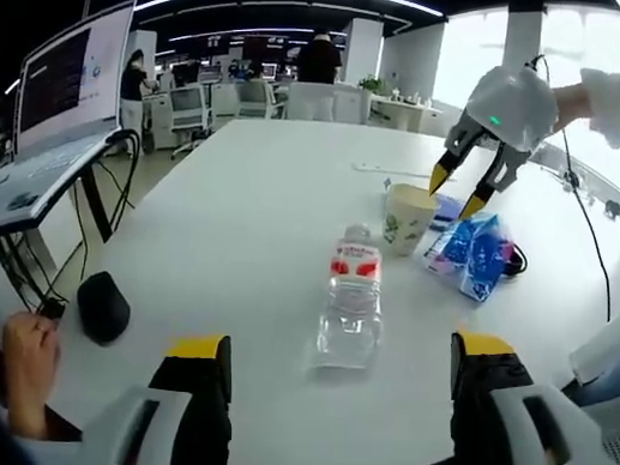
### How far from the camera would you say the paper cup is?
297 mm

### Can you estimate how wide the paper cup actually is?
56 mm

